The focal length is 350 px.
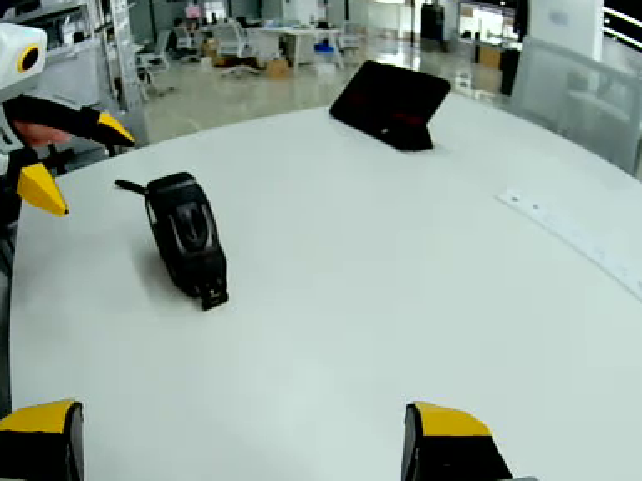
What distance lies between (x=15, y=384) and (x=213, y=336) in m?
0.164

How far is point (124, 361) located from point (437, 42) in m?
6.215

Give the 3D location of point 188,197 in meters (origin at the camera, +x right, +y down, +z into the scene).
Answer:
(-0.103, -0.033, 0.261)

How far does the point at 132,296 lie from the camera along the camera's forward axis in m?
0.262

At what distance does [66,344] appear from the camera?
0.213 m

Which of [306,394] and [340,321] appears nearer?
[306,394]

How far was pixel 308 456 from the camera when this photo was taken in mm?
177

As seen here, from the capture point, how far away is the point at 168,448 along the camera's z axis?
0.553ft

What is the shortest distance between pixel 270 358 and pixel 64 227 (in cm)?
30.0

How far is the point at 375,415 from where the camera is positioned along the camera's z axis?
20.2 centimetres

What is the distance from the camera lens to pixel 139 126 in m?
0.965

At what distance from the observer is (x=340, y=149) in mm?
518

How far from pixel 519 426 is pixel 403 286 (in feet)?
0.497

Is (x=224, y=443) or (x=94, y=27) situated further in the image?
(x=94, y=27)

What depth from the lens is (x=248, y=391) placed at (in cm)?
20.8

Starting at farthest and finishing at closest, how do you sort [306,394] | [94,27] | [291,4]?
[291,4]
[94,27]
[306,394]

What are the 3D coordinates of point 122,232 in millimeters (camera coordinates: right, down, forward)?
(-208, -7, 332)

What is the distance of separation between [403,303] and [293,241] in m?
0.120

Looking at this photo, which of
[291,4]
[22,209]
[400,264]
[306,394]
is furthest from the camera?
[291,4]

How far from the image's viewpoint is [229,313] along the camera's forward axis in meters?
0.260

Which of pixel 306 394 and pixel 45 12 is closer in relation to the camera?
pixel 306 394

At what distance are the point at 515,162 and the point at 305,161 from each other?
0.360 meters

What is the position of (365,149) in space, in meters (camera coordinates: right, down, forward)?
(0.070, -0.136, 0.522)
